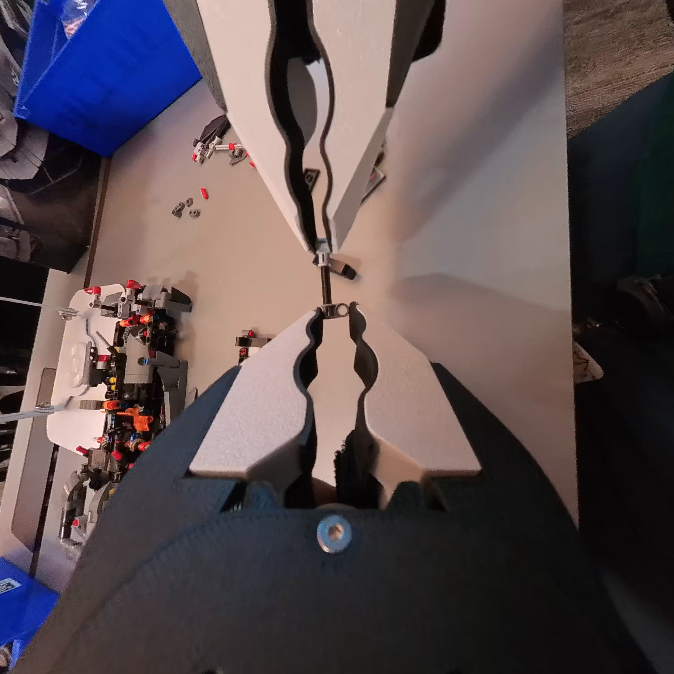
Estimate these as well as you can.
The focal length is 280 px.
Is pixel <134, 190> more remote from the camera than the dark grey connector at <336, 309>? yes
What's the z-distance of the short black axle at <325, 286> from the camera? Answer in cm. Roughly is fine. approx. 15 cm
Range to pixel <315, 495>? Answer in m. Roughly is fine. approx. 0.19 m
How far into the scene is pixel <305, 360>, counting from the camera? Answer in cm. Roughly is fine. approx. 10 cm
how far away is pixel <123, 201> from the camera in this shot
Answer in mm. approx. 421 mm
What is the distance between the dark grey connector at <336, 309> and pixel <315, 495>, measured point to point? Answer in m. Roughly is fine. approx. 0.12 m
